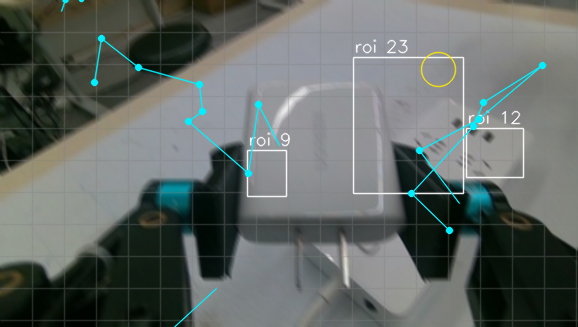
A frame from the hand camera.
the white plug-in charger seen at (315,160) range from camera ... 95 millimeters
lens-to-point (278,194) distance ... 89 millimeters
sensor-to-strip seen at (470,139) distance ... 263 millimeters
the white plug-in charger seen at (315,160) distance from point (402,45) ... 427 millimeters
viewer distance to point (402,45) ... 447 millimeters
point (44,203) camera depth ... 292 millimeters
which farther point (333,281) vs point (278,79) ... point (278,79)
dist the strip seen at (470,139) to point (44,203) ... 412 millimeters
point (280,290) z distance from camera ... 216 millimeters
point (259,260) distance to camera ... 234 millimeters
